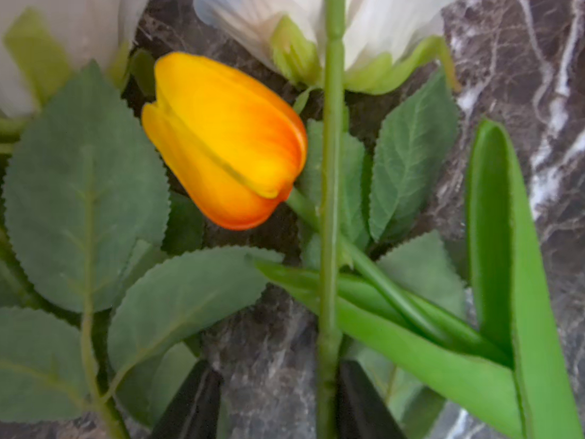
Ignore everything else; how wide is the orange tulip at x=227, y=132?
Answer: 3.0 centimeters
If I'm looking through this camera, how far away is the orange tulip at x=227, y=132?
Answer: 8.1 centimeters
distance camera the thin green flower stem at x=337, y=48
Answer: 8.5 centimeters
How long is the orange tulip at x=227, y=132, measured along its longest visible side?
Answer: 4.3 centimeters
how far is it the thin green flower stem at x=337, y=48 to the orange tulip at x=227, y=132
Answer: 3.2 centimeters
